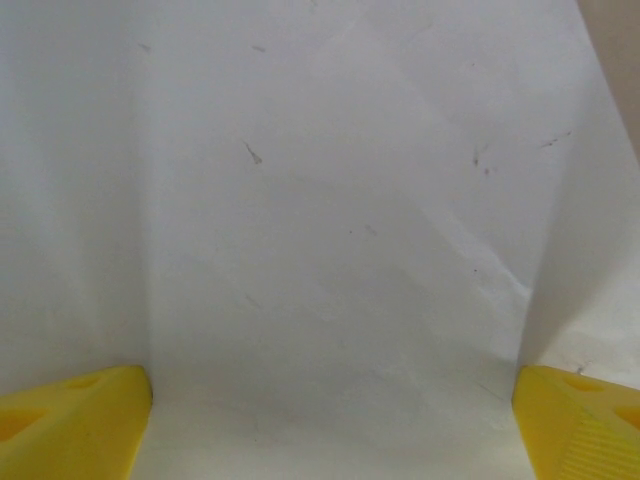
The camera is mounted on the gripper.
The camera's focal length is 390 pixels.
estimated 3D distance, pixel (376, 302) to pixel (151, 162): 0.057 m
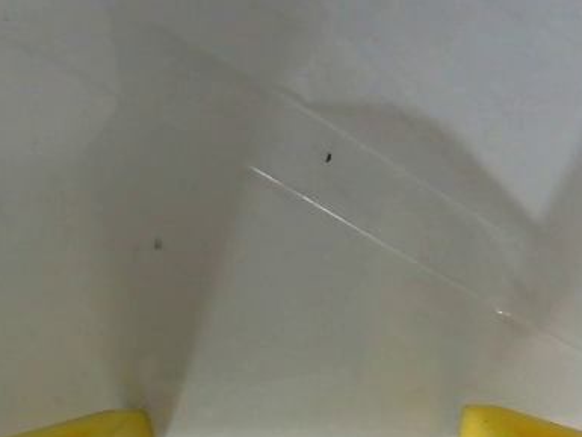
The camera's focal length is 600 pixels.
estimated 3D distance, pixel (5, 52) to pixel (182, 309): 0.041 m
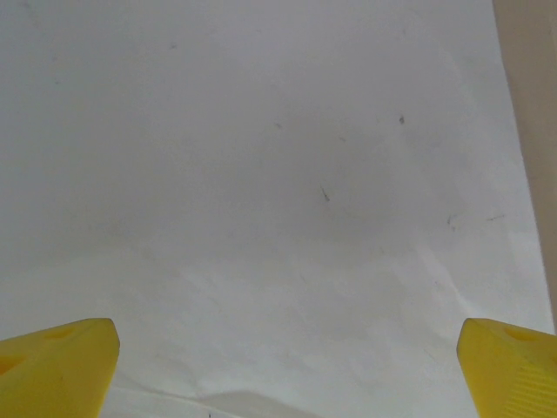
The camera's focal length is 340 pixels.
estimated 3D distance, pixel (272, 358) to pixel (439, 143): 0.104 m
